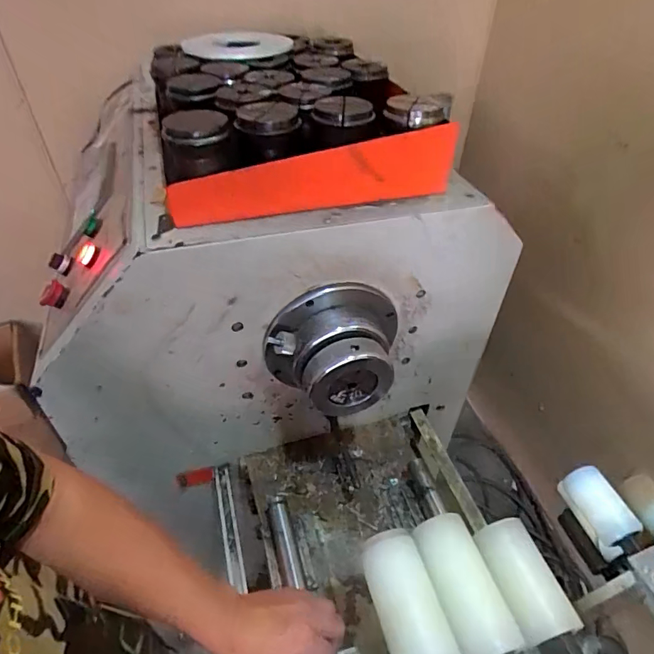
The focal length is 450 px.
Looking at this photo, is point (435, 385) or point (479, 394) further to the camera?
point (479, 394)

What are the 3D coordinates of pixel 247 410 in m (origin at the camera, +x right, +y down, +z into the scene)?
(-0.121, 0.128, 0.690)

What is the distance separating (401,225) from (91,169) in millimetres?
820

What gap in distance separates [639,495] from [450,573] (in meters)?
0.205

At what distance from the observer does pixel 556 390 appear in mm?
1306

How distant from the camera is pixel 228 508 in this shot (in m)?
0.735

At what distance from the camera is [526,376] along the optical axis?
1352mm

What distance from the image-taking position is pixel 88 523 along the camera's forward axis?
378 millimetres

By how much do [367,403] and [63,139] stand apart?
935mm

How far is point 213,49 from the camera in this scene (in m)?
0.665

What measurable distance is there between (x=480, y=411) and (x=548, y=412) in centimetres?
20.7

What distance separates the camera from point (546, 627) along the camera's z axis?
403 millimetres

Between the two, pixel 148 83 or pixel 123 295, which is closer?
pixel 123 295

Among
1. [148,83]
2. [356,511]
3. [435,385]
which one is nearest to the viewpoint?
[356,511]

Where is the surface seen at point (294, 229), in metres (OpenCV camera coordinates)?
(-0.037, -0.110, 0.510)

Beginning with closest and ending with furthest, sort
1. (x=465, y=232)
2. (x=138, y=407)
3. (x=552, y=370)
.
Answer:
(x=465, y=232) → (x=138, y=407) → (x=552, y=370)

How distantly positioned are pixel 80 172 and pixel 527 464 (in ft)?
4.813

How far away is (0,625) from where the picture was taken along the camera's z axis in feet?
0.787

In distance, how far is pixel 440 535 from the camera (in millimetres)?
455

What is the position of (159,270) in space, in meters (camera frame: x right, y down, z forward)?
(-0.182, -0.061, 0.491)

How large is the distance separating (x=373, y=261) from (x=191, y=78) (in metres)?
0.342

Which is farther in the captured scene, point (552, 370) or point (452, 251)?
point (552, 370)

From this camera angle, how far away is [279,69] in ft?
1.985
